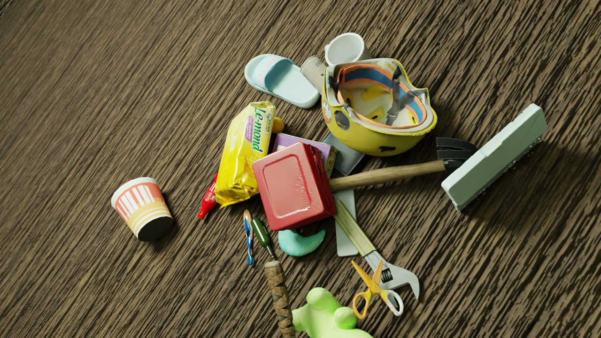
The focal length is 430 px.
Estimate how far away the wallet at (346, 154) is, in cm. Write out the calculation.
Edge pixels: (322, 141), (356, 166)
True size ≈ 9.2 cm
Apparent size = √((356 − 322)² + (166 − 141)²) = 42 px
Distance from the camera = focal length × true size / apparent size = 430 × 9.2 / 42 = 94.2 cm
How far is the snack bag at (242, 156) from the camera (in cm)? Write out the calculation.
Edge pixels: (256, 101), (233, 203)
True size ≈ 24.2 cm
Apparent size = √((256 − 233)² + (203 − 101)²) = 105 px
Distance from the camera = focal length × true size / apparent size = 430 × 24.2 / 105 = 99.1 cm
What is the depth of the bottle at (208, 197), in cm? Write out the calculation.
Edge pixels: (217, 174), (197, 215)
True size ≈ 11.5 cm
Apparent size = √((217 − 197)² + (215 − 174)²) = 46 px
Distance from the camera = focal length × true size / apparent size = 430 × 11.5 / 46 = 107.5 cm
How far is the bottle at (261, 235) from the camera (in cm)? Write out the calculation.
Edge pixels: (253, 218), (273, 258)
True size ≈ 10.0 cm
Apparent size = √((273 − 253)² + (258 − 218)²) = 45 px
Distance from the camera = focal length × true size / apparent size = 430 × 10.0 / 45 = 95.6 cm
